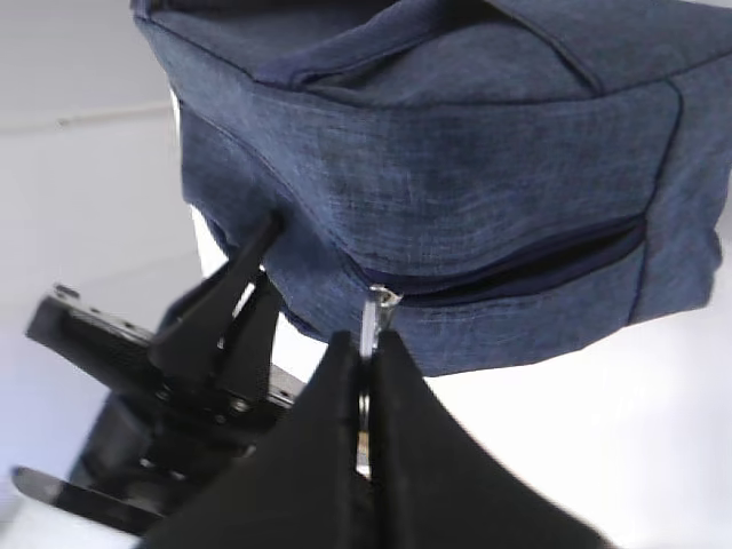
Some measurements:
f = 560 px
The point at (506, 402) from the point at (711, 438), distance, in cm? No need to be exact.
15 centimetres
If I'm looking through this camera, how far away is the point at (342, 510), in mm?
It's roughly 62 millimetres from the lens.
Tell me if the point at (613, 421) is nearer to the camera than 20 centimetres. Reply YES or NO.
NO.
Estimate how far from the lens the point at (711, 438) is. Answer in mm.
336 millimetres or so.
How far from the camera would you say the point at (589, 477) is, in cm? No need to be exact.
Depth: 41 centimetres.
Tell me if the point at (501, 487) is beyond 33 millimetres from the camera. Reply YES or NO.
YES.
